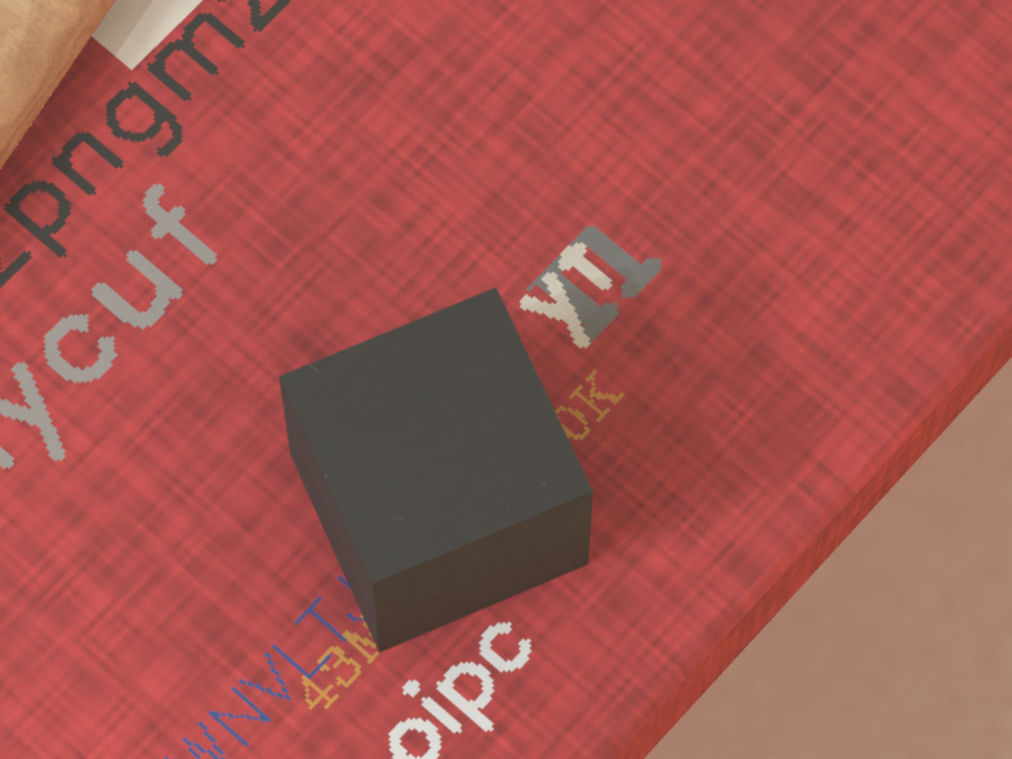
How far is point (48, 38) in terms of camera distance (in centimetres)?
75.5

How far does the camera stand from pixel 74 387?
2.475ft

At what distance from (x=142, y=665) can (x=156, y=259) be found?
0.078m

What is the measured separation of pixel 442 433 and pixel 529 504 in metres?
0.020

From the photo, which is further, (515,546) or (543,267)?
(543,267)

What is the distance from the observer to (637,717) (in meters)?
0.733

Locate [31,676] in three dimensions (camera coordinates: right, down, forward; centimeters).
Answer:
(-8.4, 5.3, 73.5)

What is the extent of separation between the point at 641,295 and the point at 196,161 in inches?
3.41

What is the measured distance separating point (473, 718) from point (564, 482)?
0.174 feet

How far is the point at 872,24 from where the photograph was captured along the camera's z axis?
2.558 ft

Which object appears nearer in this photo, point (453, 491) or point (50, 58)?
point (453, 491)

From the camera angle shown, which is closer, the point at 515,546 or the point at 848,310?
the point at 515,546

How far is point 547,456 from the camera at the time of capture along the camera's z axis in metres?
0.707

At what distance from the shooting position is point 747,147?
0.771 metres

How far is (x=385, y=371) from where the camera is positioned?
71.2 cm

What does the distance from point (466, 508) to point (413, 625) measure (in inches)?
1.41

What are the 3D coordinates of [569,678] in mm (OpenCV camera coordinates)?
(11, 53, 735)

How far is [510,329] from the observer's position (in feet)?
2.344

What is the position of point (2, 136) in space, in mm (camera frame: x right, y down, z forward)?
(-91, -44, 752)

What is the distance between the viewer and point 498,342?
714 millimetres

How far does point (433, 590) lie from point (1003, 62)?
15.5cm
